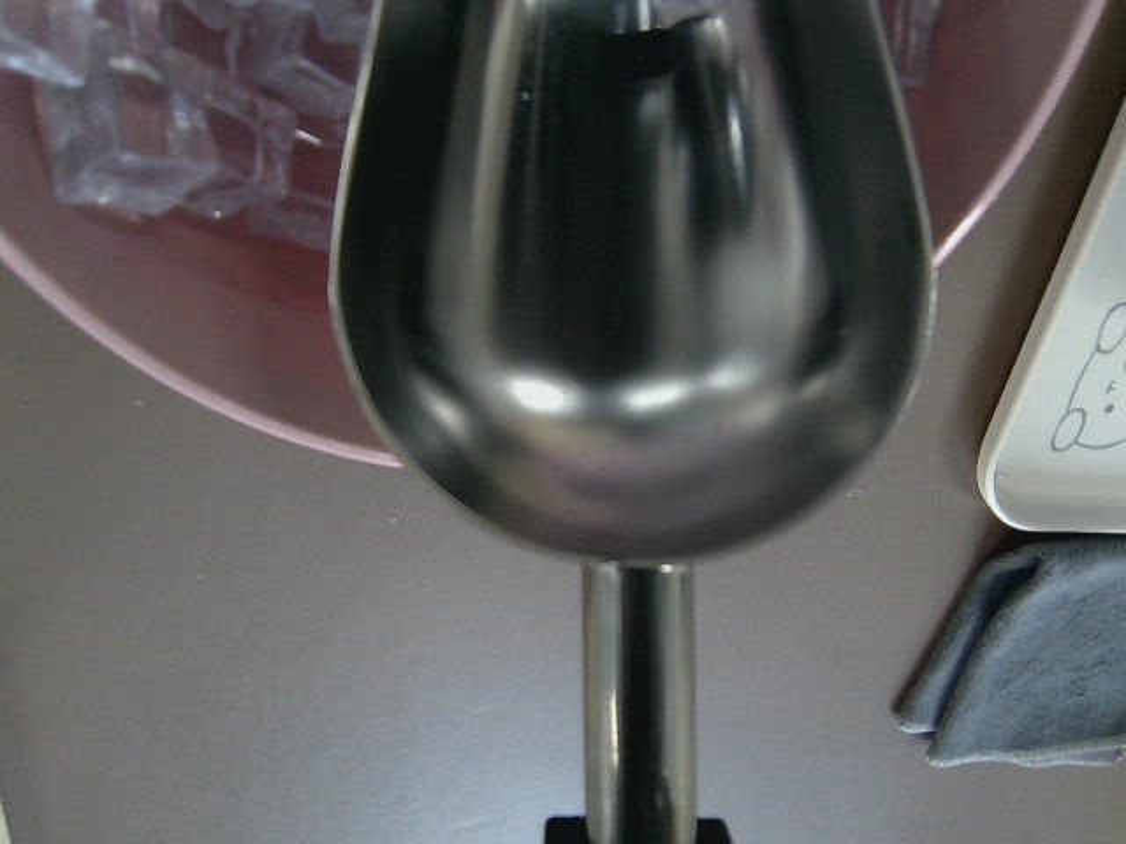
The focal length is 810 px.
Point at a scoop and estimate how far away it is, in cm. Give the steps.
Location: (630, 250)
Edge pixels: (375, 422), (891, 422)
Apparent size = 891 - 375 = 516 px
Real size: about 8.4 cm
Distance from the camera = focal length * real size / apparent size = 810 * 8.4 / 516 = 13.2 cm
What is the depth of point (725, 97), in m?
0.13
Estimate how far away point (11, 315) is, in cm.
22.1
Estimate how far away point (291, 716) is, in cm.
29.9
